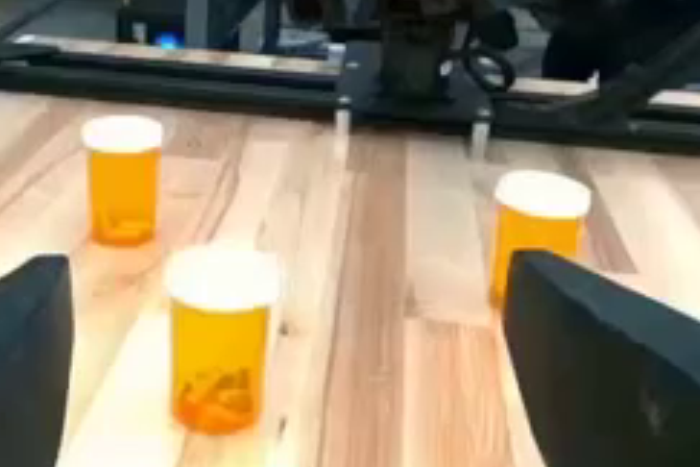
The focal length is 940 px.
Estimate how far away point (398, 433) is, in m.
0.393
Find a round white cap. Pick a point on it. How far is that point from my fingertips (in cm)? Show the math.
Where the fingertips would meet: pixel (301, 297), depth ≈ 11.0 cm
Round white cap: pixel (217, 278), depth ≈ 37.7 cm
Ahead = object depth - fingertip depth = 37.7 - 11.0 = 26.7 cm
Right of the fingertips ≈ -0.9 cm
Down from the fingertips ≈ 3.9 cm
Straight-line distance = sqrt(ahead^2 + right^2 + down^2) = sqrt(26.7^2 + (-0.9)^2 + 3.9^2) = 27.0 cm
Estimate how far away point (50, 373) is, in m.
0.094
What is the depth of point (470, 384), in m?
0.429
